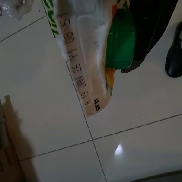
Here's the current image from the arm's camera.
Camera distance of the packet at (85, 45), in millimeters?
62 millimeters
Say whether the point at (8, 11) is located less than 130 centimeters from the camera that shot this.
Yes
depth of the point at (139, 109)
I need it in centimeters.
63.4 centimeters
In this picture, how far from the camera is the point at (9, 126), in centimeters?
79.7 centimeters
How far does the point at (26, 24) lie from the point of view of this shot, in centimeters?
75.0 centimeters
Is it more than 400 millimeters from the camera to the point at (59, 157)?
Yes
